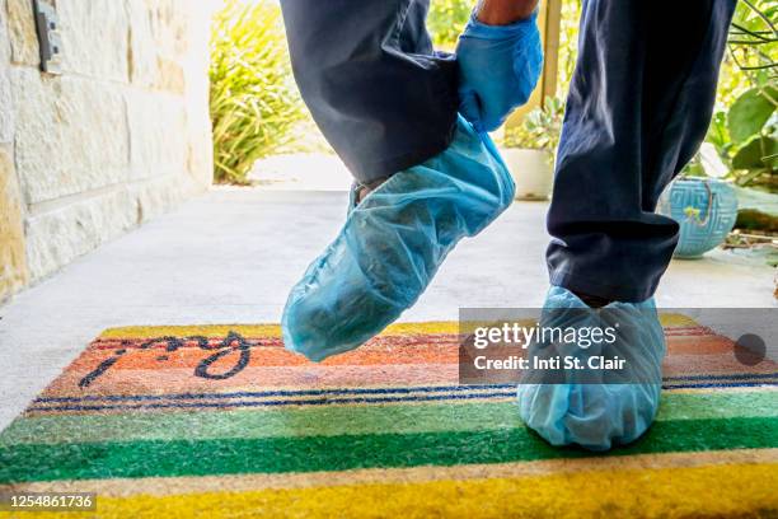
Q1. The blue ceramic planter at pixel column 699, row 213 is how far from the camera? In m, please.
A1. around 2.570m

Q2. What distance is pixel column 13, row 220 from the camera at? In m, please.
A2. around 2.096m

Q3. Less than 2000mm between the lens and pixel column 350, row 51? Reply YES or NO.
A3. YES

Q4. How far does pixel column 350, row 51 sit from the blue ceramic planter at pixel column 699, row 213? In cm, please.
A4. around 137.3cm

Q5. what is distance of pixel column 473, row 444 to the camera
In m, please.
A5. around 1.499m

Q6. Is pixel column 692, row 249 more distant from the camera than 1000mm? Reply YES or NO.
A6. YES

